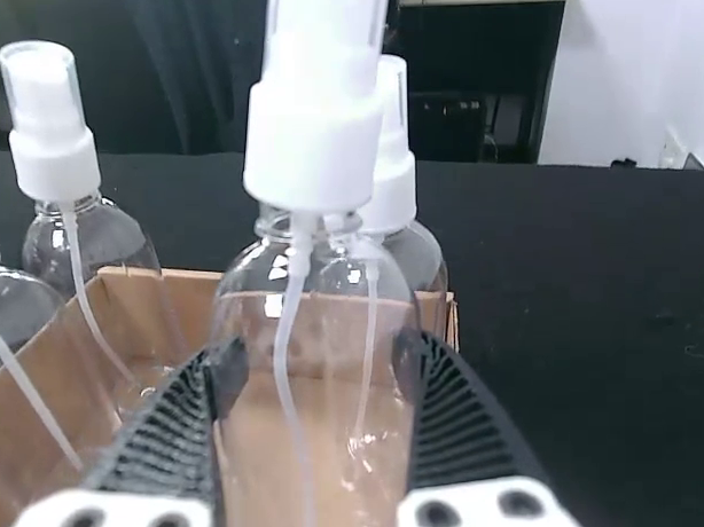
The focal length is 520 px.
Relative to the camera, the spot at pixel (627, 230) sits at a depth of 33cm.
